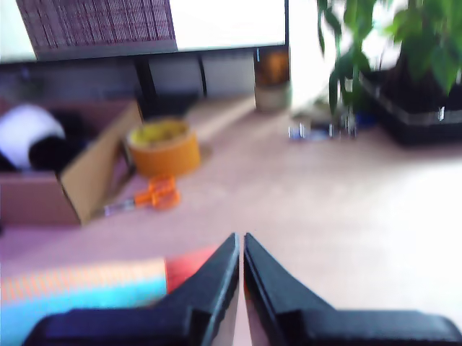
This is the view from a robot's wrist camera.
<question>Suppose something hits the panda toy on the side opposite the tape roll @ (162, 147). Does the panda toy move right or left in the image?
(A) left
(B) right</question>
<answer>(B)</answer>
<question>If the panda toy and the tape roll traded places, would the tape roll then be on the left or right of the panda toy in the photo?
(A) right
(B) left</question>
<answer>(B)</answer>
